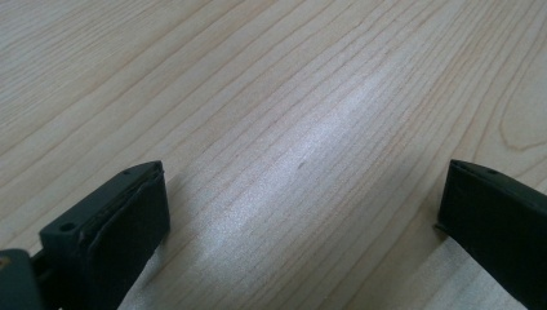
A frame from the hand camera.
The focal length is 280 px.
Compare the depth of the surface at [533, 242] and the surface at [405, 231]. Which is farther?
surface at [405, 231]
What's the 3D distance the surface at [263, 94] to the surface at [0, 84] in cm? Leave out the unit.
11.0
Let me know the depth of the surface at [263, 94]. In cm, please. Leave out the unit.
11.3
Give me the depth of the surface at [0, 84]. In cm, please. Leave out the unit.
11.6
